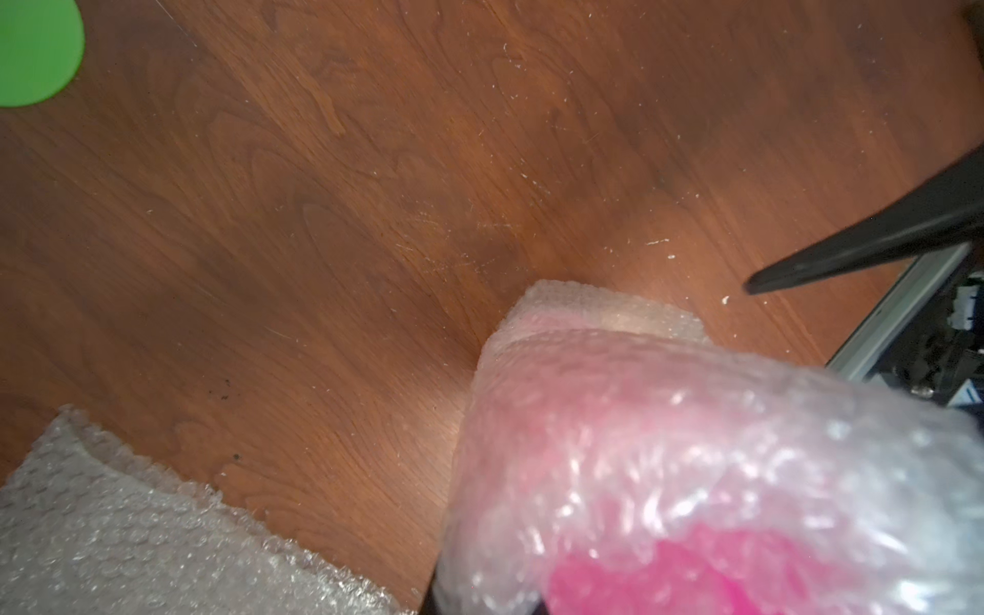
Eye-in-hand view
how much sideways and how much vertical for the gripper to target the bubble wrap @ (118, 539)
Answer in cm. Lining up the fingers on the bubble wrap @ (118, 539) means moving them 20.5cm left and 10.3cm down.
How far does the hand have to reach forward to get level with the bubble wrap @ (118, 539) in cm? The along-axis distance from the fingertips to the bubble wrap @ (118, 539) works out to 5.6cm.
